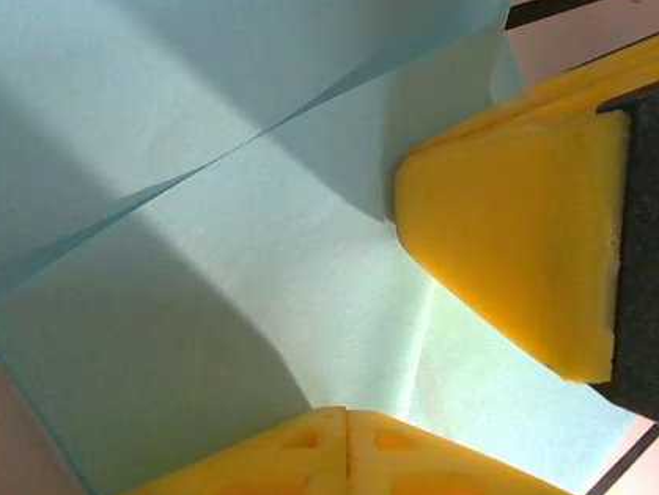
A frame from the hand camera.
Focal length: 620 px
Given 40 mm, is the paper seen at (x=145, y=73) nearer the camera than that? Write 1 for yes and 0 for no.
0

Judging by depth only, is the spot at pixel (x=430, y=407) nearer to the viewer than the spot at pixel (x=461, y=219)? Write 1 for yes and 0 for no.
0

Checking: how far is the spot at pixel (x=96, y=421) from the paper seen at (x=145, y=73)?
Around 44 mm.

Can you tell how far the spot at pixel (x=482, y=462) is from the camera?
Around 75 mm.

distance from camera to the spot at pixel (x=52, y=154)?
Around 73 mm.

